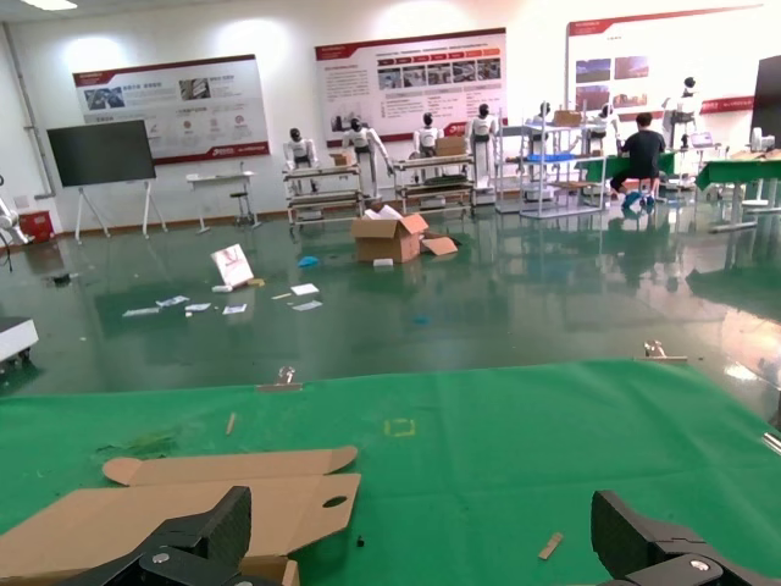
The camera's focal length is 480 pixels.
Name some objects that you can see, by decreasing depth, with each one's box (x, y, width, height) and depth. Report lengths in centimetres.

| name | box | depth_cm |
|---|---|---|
| white humanoid robot | [342, 118, 51, 81] | 671.2 |
| white humanoid robot | [414, 112, 30, 69] | 671.0 |
| white humanoid robot | [284, 128, 36, 67] | 670.8 |
| white humanoid robot | [465, 104, 33, 85] | 665.3 |
| wall poster board | [316, 28, 190, 117] | 647.6 |
| black display screen | [48, 121, 108, 66] | 644.6 |
| red box | [20, 211, 34, 32] | 641.4 |
| wall poster board | [73, 55, 197, 110] | 638.9 |
| white humanoid robot | [588, 104, 33, 52] | 629.1 |
| wall poster board | [566, 5, 200, 115] | 616.5 |
| white humanoid robot | [663, 77, 39, 72] | 605.2 |
| small cardboard scrap | [422, 237, 36, 19] | 473.4 |
| open cardboard box | [0, 447, 360, 139] | 47.3 |

